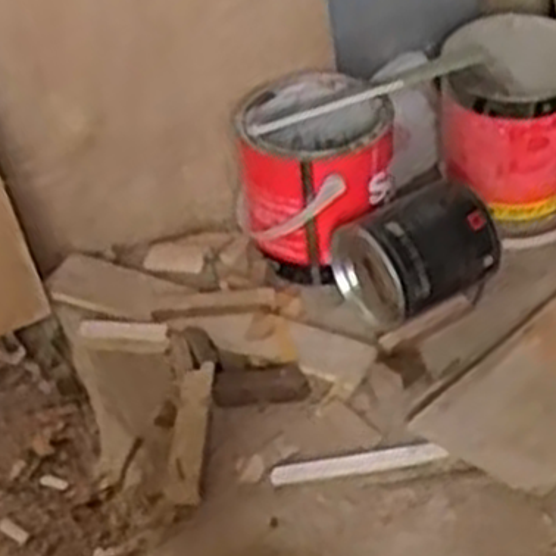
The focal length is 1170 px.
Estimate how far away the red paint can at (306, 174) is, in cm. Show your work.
Edge pixels: (313, 71), (313, 283)
True size: about 21.3 cm
Size in the image = 283 - 71 = 212 px
Distance from the camera = focal length * true size / size in the image = 1170 * 21.3 / 212 = 117.6 cm
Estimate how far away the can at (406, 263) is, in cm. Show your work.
Edge pixels: (339, 291), (491, 218)
True size: about 16.3 cm
Size in the image = sqrt((491 - 339)^2 + (291 - 218)^2) = 169 px
Distance from the camera = focal length * true size / size in the image = 1170 * 16.3 / 169 = 112.8 cm
